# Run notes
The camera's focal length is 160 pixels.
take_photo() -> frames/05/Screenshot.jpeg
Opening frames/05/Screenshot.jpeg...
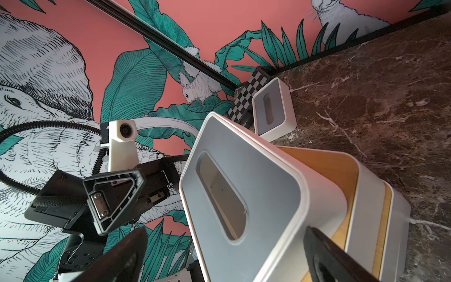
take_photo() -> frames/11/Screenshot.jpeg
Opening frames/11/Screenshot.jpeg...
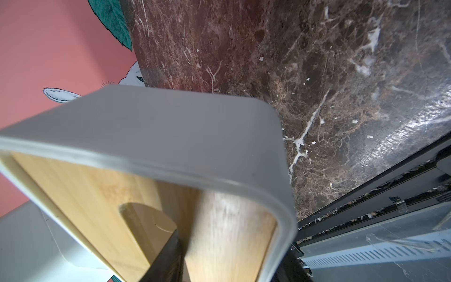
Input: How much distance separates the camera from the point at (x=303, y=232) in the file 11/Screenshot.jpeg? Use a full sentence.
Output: The camera sees the point at (x=303, y=232) in the file 11/Screenshot.jpeg at a depth of 43.5 cm.
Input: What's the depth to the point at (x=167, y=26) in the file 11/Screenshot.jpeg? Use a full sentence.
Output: By my estimate, the point at (x=167, y=26) in the file 11/Screenshot.jpeg is 36.2 cm from the camera.
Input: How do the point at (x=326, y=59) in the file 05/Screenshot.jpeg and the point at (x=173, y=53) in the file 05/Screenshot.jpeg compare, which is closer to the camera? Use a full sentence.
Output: Comparing the point at (x=326, y=59) in the file 05/Screenshot.jpeg and the point at (x=173, y=53) in the file 05/Screenshot.jpeg, the smaller distance from the camera belongs to the point at (x=326, y=59) in the file 05/Screenshot.jpeg.
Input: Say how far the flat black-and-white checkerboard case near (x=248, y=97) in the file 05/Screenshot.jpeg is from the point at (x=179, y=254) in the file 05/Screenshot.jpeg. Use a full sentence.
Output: As the crow flies, the flat black-and-white checkerboard case near (x=248, y=97) in the file 05/Screenshot.jpeg to the point at (x=179, y=254) in the file 05/Screenshot.jpeg is 78.8 cm.
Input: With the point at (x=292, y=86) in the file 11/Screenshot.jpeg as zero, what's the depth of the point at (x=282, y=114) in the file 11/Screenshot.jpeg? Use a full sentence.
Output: The depth offset of the point at (x=282, y=114) in the file 11/Screenshot.jpeg relative to the point at (x=292, y=86) in the file 11/Screenshot.jpeg is 3.7 cm.
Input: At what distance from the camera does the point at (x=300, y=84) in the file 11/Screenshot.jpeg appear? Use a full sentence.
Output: The range from the camera to the point at (x=300, y=84) in the file 11/Screenshot.jpeg is 23.6 cm.
